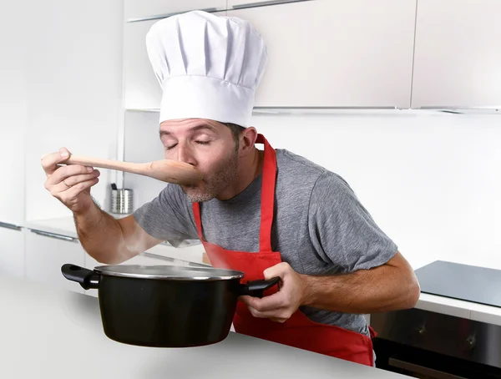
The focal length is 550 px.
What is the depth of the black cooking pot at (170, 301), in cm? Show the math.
Edge pixels: (63, 276), (279, 279)
Real size: about 26.5 cm
Size in the image = sqrt((279 - 63)^2 + (279 - 276)^2) = 216 px
Distance from the camera = focal length * real size / size in the image = 550 * 26.5 / 216 = 67.5 cm
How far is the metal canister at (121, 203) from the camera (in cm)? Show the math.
Edge pixels: (121, 188), (121, 214)
Real size: about 13.7 cm
Size in the image = 214 - 188 = 26 px
Distance from the camera = focal length * real size / size in the image = 550 * 13.7 / 26 = 289.8 cm
